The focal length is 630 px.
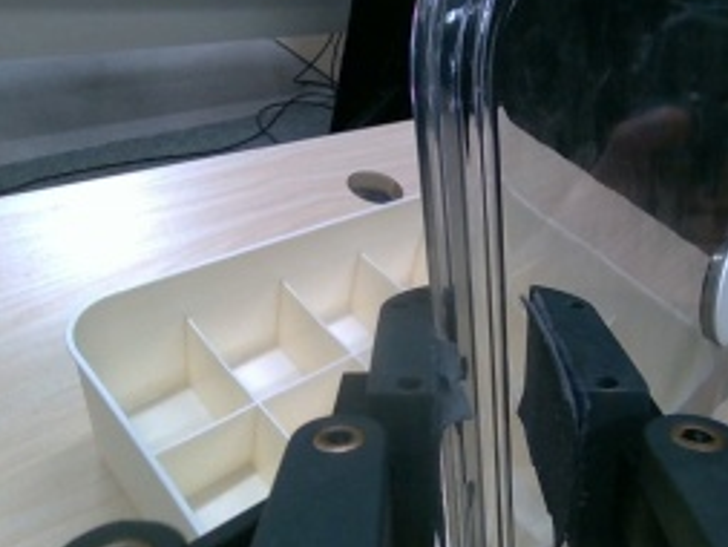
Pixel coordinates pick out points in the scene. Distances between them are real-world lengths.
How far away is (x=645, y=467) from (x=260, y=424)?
23.9 cm

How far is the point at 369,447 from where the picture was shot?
6.9 centimetres

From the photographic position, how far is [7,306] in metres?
0.364

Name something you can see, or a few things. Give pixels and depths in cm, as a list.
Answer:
- tray [174, 372]: 33.1 cm

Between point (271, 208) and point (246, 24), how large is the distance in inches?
53.38

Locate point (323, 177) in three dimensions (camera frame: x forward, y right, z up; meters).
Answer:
(0.538, -0.033, 0.081)

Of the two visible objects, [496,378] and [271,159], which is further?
[271,159]

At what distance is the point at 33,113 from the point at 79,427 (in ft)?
4.954

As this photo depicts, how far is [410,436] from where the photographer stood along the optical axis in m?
0.078

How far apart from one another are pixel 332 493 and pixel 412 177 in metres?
0.524

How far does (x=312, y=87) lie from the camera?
2155 mm

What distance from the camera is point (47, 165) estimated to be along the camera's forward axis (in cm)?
153.6

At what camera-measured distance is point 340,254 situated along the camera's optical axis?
374 mm

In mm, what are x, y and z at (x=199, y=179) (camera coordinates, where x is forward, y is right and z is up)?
(494, -124, 71)

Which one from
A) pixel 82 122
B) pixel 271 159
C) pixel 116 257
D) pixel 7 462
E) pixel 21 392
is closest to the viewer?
pixel 7 462

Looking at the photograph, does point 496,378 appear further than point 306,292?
No

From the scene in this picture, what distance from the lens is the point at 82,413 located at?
1.060ft

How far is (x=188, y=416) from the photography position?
331 millimetres
